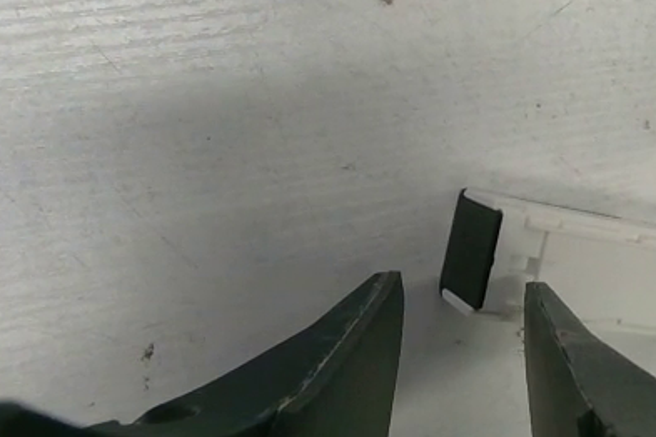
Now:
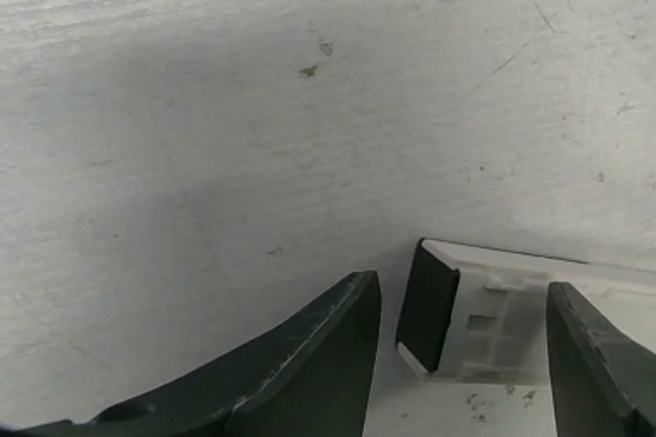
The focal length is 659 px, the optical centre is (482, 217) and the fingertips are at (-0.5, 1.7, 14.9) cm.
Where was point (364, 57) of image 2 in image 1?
out of view
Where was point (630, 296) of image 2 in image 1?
out of view
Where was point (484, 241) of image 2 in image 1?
[534, 179]
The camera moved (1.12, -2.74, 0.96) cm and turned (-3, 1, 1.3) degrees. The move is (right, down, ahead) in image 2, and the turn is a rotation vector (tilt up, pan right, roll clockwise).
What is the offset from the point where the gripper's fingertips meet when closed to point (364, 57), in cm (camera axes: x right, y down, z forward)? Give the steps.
Match in image 1: out of view, so can't triangulate
Estimated depth ≈ 14.6 cm
Right of the camera = (x - centre x) × depth / focal length = (364 - 482) × 14.6 / 659 = -2.6 cm
Down from the camera = (y - centre y) × depth / focal length = (57 - 217) × 14.6 / 659 = -3.5 cm
From the fingertips = (right, down, depth) - fingertips = (-2.6, -3.5, 14.6) - (-0.5, 1.7, 14.9) = (-2.1, -5.2, -0.3) cm
Would the fingertips close on that exact spot? no
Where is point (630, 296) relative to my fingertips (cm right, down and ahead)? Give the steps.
Match in image 1: out of view, so can't triangulate
Estimated depth ≈ 16.8 cm
Right of the camera = (x - centre x) × depth / focal length = (630 - 482) × 16.8 / 659 = 3.8 cm
Down from the camera = (y - centre y) × depth / focal length = (296 - 217) × 16.8 / 659 = 2.0 cm
From the fingertips = (right, down, depth) - fingertips = (3.8, 2.0, 16.8) - (-0.5, 1.7, 14.9) = (4.3, 0.3, 1.9) cm
Would the fingertips close on that exact spot? maybe
